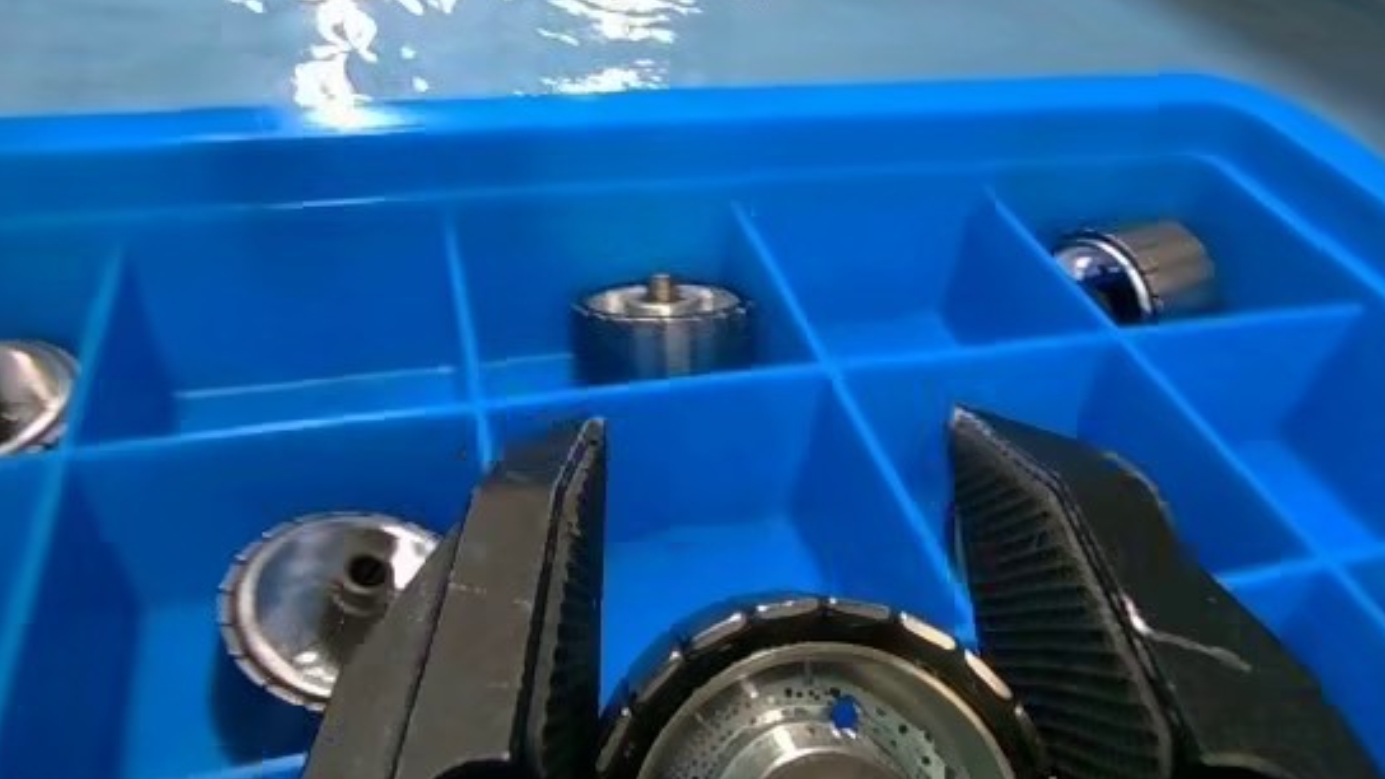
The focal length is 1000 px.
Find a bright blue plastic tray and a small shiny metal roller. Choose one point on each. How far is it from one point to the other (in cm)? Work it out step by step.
Bright blue plastic tray: at (344, 362), depth ≈ 18.3 cm
Small shiny metal roller: at (655, 327), depth ≈ 17.8 cm
Gap across the image ≈ 5.7 cm
Depth gap = 18.3 - 17.8 = 0.5 cm
Straight-line distance = √(gap across the image² + depth gap²) = √(5.7² + 0.5²) = 5.7 cm
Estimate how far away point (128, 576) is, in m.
0.144
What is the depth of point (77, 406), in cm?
14.1
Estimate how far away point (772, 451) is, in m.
0.166
